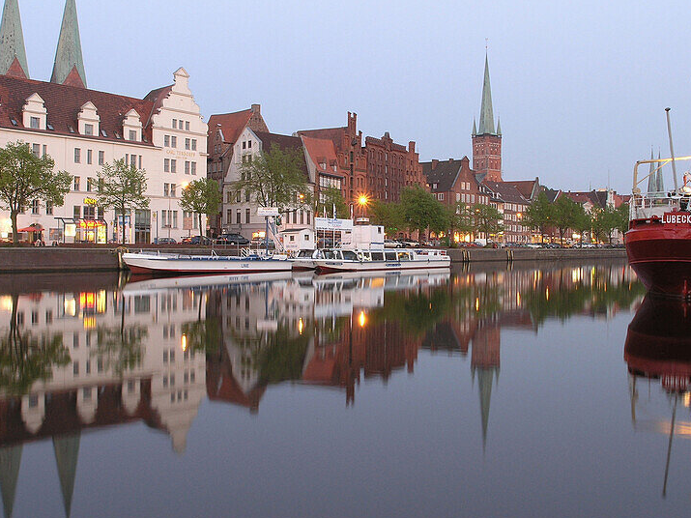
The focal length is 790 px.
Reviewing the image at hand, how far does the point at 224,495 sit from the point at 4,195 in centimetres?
5845

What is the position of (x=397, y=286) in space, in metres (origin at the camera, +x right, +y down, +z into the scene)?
(3.09, 1.62, 46.25)

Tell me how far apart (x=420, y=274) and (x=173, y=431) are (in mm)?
56219

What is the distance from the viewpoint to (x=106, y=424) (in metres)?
9.84

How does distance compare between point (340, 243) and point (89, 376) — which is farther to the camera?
point (340, 243)

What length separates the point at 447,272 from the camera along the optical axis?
72968 mm

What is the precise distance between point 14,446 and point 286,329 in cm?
1308

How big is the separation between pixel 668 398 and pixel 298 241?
60.7 meters

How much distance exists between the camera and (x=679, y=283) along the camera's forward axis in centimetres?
3172

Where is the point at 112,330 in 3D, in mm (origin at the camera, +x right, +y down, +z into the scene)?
(-5996, 1830, 20506)

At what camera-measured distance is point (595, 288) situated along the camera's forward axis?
4682 centimetres

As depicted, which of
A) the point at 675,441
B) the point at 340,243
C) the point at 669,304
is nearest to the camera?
the point at 675,441

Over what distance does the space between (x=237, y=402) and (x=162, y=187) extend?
70.7 m

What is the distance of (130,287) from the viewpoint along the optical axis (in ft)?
135

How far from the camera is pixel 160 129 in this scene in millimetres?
79961

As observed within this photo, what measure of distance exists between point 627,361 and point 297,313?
13069mm

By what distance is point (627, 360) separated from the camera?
53.0 ft

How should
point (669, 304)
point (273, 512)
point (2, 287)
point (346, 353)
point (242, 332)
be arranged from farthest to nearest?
point (2, 287) → point (669, 304) → point (242, 332) → point (346, 353) → point (273, 512)

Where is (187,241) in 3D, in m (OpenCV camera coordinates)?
(-15.41, -1.75, 77.10)

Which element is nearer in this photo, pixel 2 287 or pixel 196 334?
pixel 196 334

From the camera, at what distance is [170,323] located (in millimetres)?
22563

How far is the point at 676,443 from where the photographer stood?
9.19 metres
